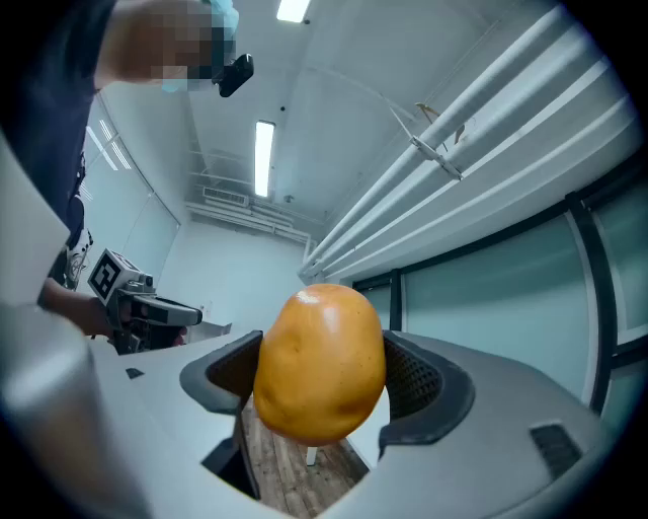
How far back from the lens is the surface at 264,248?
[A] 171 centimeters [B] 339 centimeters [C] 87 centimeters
B
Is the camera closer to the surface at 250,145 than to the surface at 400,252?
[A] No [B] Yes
A
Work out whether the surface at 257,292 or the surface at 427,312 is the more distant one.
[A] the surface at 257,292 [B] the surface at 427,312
A
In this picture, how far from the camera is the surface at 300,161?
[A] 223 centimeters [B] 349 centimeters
A
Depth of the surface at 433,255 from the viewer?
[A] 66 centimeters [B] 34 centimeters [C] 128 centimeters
C
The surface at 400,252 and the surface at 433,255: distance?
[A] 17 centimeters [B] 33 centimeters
B
